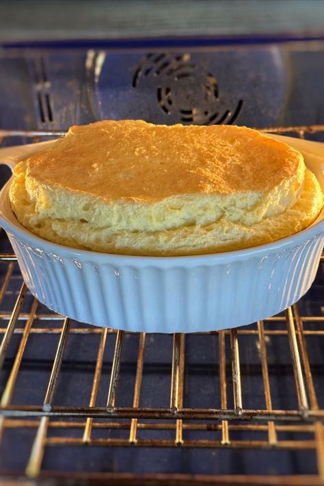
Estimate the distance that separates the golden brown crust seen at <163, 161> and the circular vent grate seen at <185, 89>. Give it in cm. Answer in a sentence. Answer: The circular vent grate seen at <185, 89> lies at a distance from the golden brown crust seen at <163, 161> of about 20.3 cm.
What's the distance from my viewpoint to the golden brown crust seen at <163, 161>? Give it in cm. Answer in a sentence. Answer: The depth of the golden brown crust seen at <163, 161> is 66.0 cm.
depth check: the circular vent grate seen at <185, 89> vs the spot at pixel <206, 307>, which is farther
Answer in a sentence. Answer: Depth comparison of the circular vent grate seen at <185, 89> and the spot at pixel <206, 307>: the farther is the circular vent grate seen at <185, 89>.
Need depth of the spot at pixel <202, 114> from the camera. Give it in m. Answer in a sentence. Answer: The range from the camera to the spot at pixel <202, 114> is 0.847 m.
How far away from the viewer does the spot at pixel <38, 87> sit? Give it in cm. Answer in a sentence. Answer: The camera sees the spot at pixel <38, 87> at a depth of 85.9 cm.
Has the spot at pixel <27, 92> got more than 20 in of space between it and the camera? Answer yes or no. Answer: yes
